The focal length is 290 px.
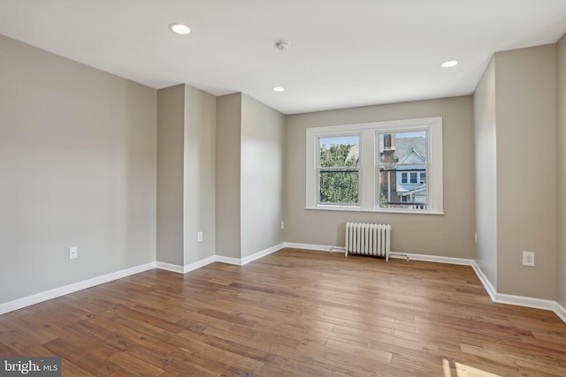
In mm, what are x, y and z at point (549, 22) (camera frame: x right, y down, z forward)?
(2100, -1309, 2283)

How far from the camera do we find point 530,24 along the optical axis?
7.58 ft

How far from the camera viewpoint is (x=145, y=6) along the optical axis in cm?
209

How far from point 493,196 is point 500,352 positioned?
5.04ft

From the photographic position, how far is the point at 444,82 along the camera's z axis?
3.62 metres

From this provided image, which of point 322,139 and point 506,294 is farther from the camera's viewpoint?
point 322,139

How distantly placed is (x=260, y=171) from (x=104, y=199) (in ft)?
7.02

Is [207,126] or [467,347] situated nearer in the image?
[467,347]

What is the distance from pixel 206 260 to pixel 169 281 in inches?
29.4

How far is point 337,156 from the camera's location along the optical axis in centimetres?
505

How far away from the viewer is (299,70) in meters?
3.27

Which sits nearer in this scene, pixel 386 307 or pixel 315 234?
pixel 386 307

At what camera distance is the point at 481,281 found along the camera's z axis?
11.1 feet

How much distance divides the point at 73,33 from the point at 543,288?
4707mm

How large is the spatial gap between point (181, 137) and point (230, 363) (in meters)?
2.79

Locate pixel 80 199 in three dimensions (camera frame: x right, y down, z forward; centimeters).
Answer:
(-215, 11, 309)

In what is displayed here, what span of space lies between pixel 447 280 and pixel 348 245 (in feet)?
5.03

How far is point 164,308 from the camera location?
8.70 ft

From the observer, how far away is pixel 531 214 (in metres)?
2.65

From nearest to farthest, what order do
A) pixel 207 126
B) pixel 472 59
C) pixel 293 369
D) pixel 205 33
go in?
pixel 293 369
pixel 205 33
pixel 472 59
pixel 207 126

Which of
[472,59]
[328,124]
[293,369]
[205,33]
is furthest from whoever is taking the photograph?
[328,124]

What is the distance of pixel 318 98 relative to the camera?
4.32 meters

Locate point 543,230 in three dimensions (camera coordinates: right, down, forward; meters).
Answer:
(2.36, 0.38, 2.62)
